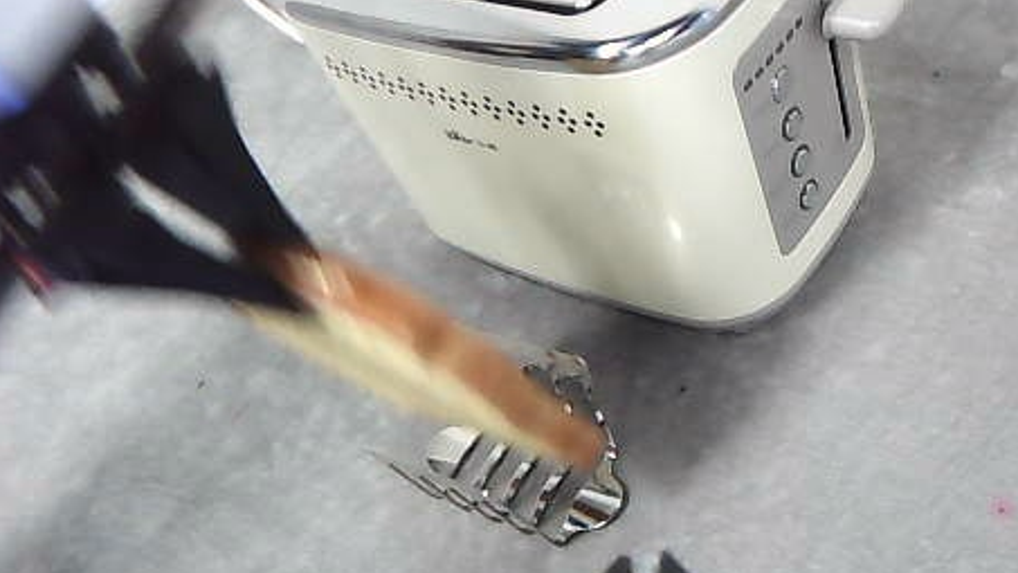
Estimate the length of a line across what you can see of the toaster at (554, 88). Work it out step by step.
Real span ≈ 24.7 cm
Opposite edges: (338, 88), (864, 88)
Span in the image = 864 − 338 = 526 px
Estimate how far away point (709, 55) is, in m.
0.370
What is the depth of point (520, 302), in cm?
55.8
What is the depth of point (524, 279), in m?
0.568
